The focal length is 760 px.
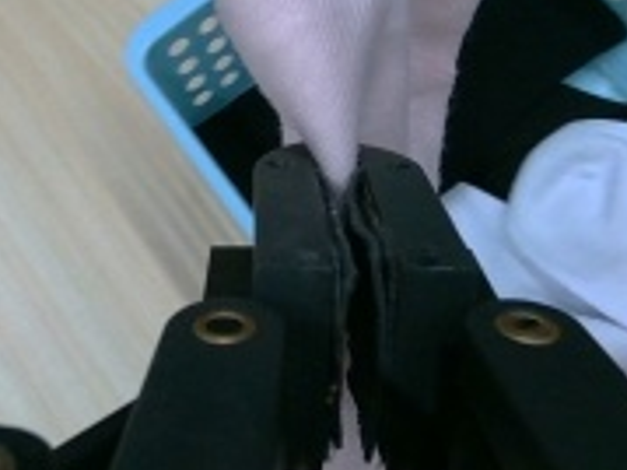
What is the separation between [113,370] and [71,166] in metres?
0.099

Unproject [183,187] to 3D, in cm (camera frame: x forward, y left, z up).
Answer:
(35.5, 6.1, 2.3)

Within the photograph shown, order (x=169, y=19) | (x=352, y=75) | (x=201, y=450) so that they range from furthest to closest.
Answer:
(x=169, y=19), (x=352, y=75), (x=201, y=450)

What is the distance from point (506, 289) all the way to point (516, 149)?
61mm

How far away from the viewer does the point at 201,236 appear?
35.0 cm

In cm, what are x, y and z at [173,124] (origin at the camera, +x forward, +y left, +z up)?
(27.4, 5.2, 4.1)

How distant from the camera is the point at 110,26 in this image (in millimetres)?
377

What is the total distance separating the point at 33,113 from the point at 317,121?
30.2cm

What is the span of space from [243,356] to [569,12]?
33.0 cm

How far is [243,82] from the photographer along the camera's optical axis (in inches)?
13.76

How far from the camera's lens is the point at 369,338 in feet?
0.281

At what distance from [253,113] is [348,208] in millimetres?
263

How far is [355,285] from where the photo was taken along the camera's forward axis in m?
0.091

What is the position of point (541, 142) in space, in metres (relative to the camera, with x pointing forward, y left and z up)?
(0.336, -0.098, 0.041)

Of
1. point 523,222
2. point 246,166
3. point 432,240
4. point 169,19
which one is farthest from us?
point 246,166

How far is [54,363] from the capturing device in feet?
1.111

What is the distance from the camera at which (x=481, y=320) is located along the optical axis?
0.074 metres

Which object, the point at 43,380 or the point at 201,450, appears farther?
the point at 43,380

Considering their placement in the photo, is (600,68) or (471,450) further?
(600,68)

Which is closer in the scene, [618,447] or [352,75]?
[618,447]

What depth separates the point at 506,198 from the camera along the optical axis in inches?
13.11

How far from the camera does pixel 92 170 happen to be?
0.359m

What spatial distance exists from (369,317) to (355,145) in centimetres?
3.1
